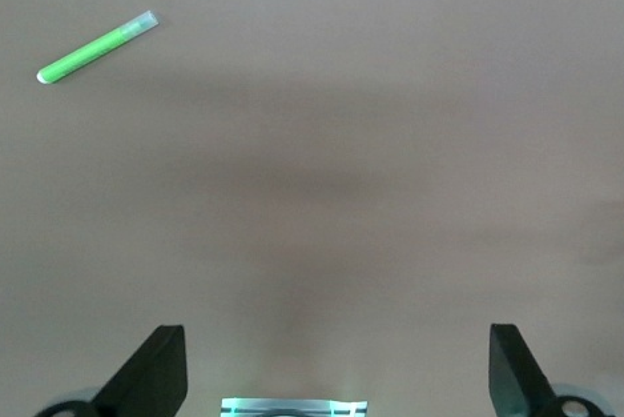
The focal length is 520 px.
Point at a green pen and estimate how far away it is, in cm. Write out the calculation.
Position in the image: (120, 35)
Edge pixels: (38, 80), (155, 16)
Apparent span = √((155 - 38)² + (80 - 16)²) = 133 px
Real span ≈ 13.5 cm
Depth = focal length · real span / apparent span = 520 · 13.5 / 133 = 52.8 cm
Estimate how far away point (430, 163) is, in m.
0.612
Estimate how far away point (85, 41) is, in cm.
52.0
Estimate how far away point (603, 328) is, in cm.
73.0
